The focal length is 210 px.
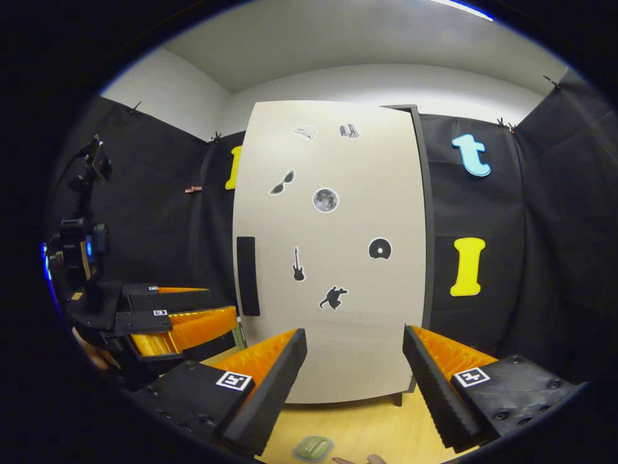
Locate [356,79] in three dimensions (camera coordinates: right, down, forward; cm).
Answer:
(16.1, -77.4, 66.9)

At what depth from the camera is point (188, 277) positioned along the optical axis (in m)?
0.80

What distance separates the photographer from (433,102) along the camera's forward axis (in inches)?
18.59

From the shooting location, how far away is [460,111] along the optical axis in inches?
16.79

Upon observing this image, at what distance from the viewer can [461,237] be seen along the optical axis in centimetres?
41.1

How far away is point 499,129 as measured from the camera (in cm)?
35.8

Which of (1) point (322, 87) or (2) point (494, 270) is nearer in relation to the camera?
(2) point (494, 270)

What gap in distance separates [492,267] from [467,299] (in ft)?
0.38

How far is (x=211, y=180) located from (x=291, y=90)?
2.314 feet

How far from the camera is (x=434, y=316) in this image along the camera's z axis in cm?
42.2

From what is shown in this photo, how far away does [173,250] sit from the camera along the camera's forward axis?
0.76 meters

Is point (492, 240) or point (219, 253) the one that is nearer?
point (492, 240)

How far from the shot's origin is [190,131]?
0.97 metres

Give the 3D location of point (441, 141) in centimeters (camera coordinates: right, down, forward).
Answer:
(36.0, -30.1, 44.6)

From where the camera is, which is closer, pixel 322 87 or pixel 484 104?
pixel 484 104

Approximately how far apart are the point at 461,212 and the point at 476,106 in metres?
0.47

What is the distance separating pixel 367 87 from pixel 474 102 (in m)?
0.42
